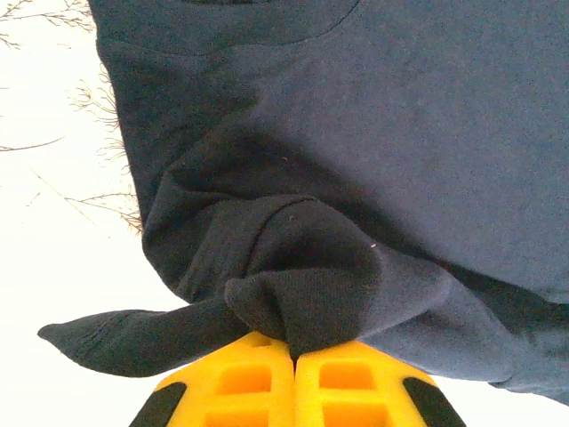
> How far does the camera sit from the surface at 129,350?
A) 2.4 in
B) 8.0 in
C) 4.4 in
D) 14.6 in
C) 4.4 in
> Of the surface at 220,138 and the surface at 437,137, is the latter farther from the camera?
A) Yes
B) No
A) Yes
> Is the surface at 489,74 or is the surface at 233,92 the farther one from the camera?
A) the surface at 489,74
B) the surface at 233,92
A) the surface at 489,74
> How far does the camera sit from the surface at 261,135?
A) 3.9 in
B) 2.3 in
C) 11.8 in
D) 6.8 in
D) 6.8 in
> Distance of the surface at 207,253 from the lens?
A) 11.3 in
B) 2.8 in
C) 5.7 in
C) 5.7 in
